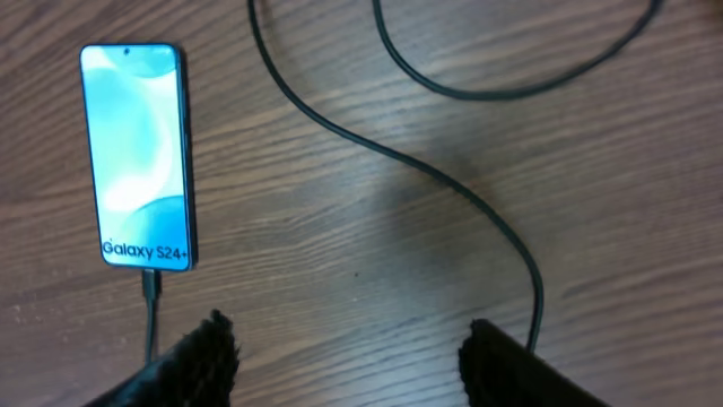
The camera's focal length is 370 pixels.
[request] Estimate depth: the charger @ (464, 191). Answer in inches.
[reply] Roughly 9.0 in.
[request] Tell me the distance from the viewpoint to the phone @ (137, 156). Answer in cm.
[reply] Roughly 25.4 cm.
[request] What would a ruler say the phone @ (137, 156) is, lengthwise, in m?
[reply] Roughly 0.155 m.
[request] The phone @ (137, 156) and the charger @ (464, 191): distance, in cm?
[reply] Roughly 22.3 cm.
